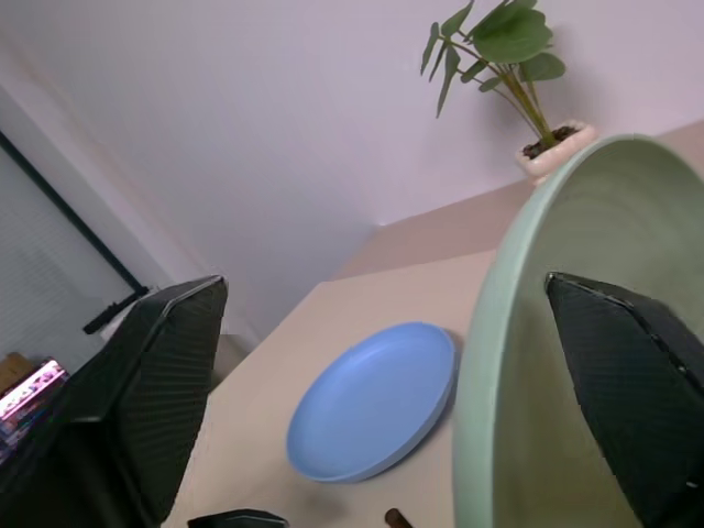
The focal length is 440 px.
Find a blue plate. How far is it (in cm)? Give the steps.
Pixel: (355, 418)
Edge pixels: (303, 474), (446, 332)
Size in pixels = √((446 - 303)² + (474 - 332)²) = 202 px
Actual size ≈ 18.8 cm
Distance = focal length × actual size / size in pixels = 440 × 18.8 / 202 = 41.0 cm
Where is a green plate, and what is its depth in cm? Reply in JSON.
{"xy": [617, 219], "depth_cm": 14.5}
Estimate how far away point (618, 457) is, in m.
0.075
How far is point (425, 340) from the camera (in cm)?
45.9
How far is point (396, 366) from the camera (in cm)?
45.9
